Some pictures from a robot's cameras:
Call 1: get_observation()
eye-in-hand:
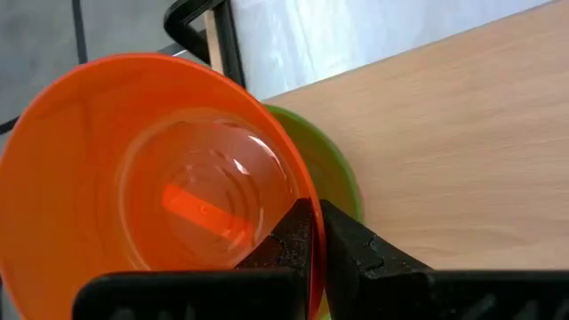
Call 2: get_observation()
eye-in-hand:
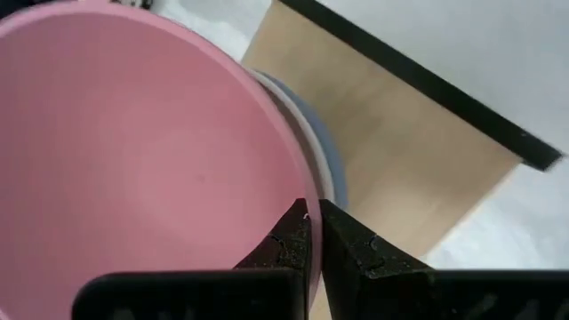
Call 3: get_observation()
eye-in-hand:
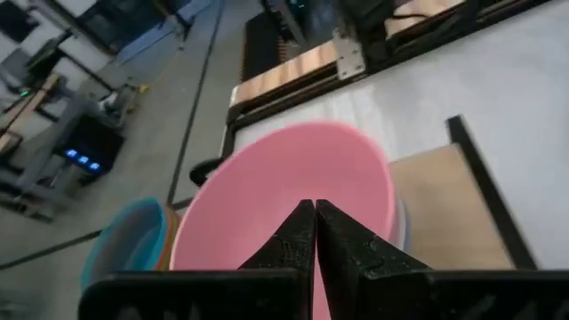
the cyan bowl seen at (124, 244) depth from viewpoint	13.6 inches.
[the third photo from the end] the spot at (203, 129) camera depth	5.3 inches.
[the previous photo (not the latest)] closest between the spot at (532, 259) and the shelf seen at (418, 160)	The shelf seen at (418, 160).
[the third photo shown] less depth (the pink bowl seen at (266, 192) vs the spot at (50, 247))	The pink bowl seen at (266, 192).
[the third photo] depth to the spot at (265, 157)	9.3 inches.
